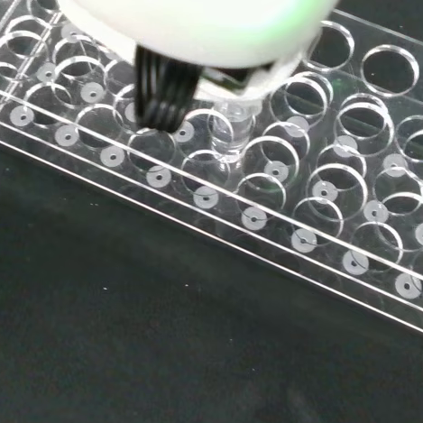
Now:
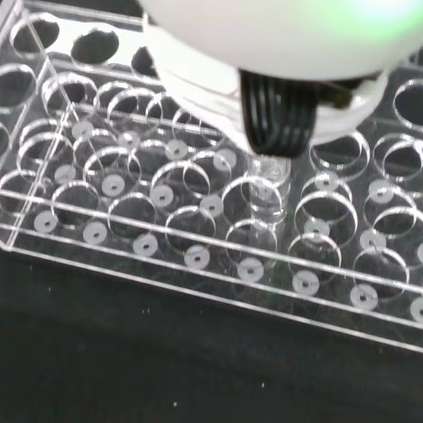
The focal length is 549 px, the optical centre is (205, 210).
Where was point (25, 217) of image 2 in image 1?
[3, 107]
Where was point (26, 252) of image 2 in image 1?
[0, 141]
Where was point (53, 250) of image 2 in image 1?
[25, 145]
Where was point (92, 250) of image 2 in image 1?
[61, 152]
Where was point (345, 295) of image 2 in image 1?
[287, 236]
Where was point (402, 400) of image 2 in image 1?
[315, 336]
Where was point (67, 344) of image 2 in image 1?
[25, 233]
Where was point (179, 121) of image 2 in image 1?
hidden
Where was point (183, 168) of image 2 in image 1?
hidden
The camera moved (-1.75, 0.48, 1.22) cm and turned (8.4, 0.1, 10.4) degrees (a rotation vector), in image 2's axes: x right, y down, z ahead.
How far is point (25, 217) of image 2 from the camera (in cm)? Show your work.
In image 1: (3, 107)
Lens distortion: small
Corrected for the turn = (3, 107) rotated by (-8.4, -0.1, -10.4) degrees = (-4, 226)
Disparity in x = -4 - 25 = -29 px
Pixels from centre = -4 - 205 = -209 px
Depth = (focal length * move right - pixels from centre * move ahead) / disparity = (549 * (-1.75) - (-209) * 1.22) / (-29) = (-960.75 - (-254.98)) / (-29) = -705.77 / (-29) = 24.3 cm
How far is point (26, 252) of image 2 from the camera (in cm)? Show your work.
In image 1: (0, 141)
Lens distortion: small
Corrected for the turn = (0, 141) rotated by (-8.4, -0.1, -10.4) degrees = (-2, 259)
Disparity in x = -2 - 26 = -28 px
Pixels from centre = -2 - 205 = -207 px
Depth = (focal length * move right - pixels from centre * move ahead) / disparity = (549 * (-1.75) - (-207) * 1.22) / (-28) = (-960.75 - (-252.54)) / (-28) = -708.21 / (-28) = 25.3 cm
